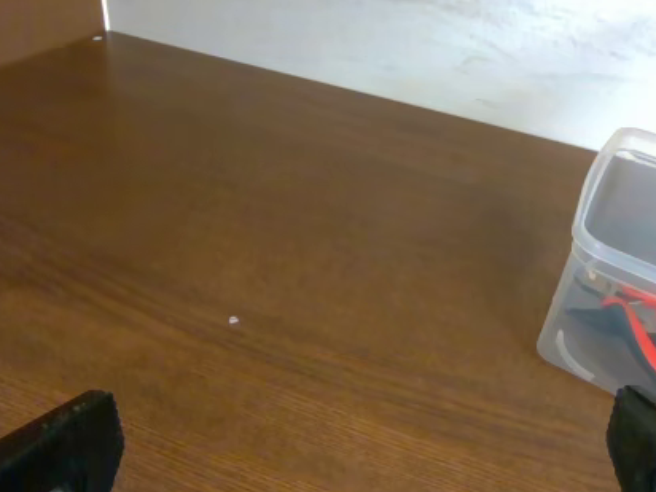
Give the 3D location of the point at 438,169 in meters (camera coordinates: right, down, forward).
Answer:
(0.110, -0.076, 0.503)

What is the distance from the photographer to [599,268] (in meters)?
0.251

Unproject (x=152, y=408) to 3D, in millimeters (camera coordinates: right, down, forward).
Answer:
(-92, 85, 281)

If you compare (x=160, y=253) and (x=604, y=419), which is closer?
(x=604, y=419)

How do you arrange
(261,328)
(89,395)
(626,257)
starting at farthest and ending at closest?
1. (261,328)
2. (626,257)
3. (89,395)

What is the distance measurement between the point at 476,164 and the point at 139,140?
13.08 inches

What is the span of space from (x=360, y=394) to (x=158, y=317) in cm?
13.4

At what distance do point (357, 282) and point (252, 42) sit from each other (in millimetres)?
433

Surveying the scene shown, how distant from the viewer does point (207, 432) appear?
0.272 m

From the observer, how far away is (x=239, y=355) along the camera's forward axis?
12.22 inches

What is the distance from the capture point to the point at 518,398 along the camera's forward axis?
0.977 feet

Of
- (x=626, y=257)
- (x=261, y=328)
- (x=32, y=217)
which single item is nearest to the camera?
(x=626, y=257)

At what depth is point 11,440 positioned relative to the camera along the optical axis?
7.5cm

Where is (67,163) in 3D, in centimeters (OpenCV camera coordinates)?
(-22.5, -7.2, 46.5)

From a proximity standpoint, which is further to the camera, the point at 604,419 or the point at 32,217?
the point at 32,217

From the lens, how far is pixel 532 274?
0.387 metres

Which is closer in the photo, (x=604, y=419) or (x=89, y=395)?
(x=89, y=395)

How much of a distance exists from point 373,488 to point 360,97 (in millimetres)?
479

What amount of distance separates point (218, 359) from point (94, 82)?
0.441 m

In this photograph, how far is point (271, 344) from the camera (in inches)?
12.57

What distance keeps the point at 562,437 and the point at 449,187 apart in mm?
258

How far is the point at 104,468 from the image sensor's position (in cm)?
9.4

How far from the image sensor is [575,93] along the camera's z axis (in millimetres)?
549
